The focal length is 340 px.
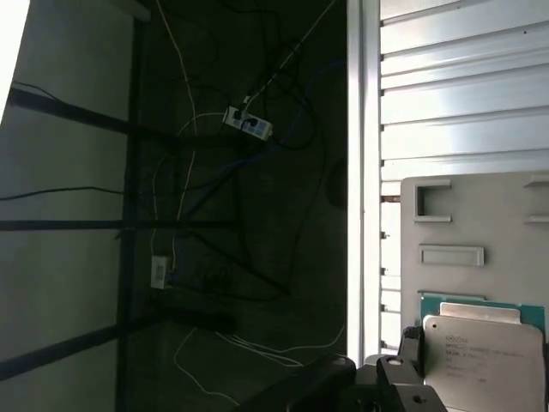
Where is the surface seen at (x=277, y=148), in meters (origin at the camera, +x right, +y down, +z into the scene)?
(0.016, -0.221, 1.185)

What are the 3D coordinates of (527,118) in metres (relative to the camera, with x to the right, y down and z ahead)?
(0.227, -0.085, 0.301)

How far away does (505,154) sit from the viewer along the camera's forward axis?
0.30 metres

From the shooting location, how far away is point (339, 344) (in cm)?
107.4

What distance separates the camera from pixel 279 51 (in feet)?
3.91

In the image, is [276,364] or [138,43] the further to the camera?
[138,43]

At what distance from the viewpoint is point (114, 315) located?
1474 mm

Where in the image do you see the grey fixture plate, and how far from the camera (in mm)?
(480, 215), 298 mm

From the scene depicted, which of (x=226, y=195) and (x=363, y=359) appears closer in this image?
(x=363, y=359)

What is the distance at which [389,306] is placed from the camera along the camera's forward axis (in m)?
0.33

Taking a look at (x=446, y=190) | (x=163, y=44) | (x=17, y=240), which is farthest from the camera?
(x=163, y=44)

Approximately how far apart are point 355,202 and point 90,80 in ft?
4.62

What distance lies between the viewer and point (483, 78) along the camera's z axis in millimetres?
309

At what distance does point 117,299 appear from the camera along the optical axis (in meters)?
1.48

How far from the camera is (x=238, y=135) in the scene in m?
1.25

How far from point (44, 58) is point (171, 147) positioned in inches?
20.58

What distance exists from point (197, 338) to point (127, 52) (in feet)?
4.13

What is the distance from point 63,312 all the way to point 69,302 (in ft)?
0.13
